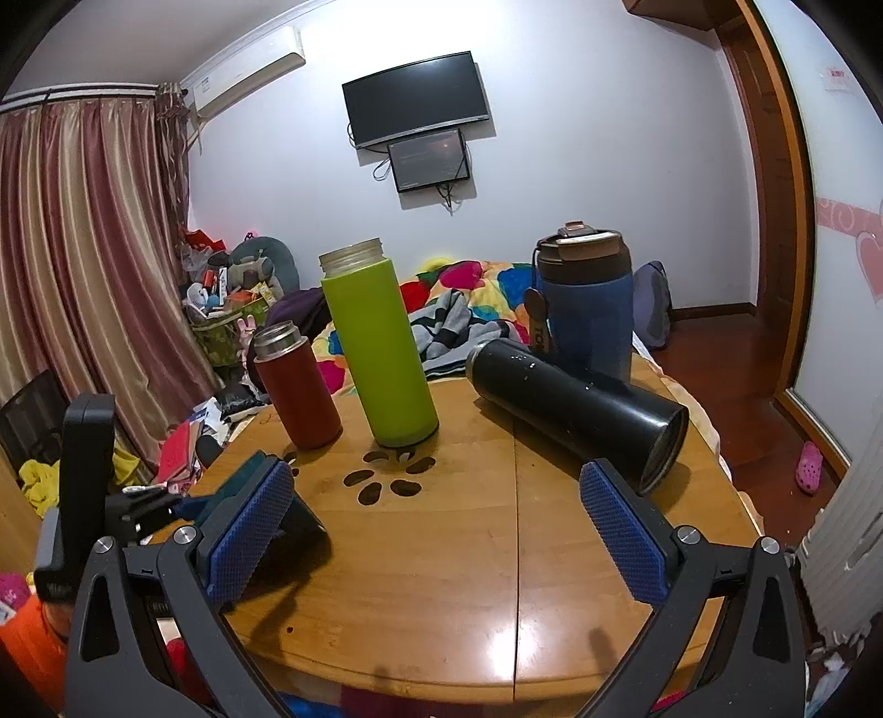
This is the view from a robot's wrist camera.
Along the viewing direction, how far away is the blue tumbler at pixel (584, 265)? 23.0 cm
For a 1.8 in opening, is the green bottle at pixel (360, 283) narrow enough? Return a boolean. false
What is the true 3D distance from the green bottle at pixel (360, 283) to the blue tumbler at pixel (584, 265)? 17.0 cm
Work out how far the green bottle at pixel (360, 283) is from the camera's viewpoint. 25.2 cm
